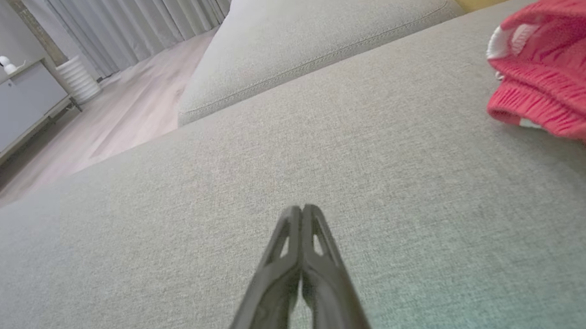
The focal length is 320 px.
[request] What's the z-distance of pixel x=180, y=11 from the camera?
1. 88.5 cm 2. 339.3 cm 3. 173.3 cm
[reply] 2
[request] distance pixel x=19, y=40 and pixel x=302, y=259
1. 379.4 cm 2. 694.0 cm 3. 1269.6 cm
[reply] 1
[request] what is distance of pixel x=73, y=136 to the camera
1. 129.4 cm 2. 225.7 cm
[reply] 2
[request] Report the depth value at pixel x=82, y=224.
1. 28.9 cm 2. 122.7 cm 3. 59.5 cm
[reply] 1
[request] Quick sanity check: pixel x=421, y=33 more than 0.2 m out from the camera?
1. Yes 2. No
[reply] 1
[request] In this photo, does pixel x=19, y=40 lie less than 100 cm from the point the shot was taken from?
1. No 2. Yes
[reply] 1
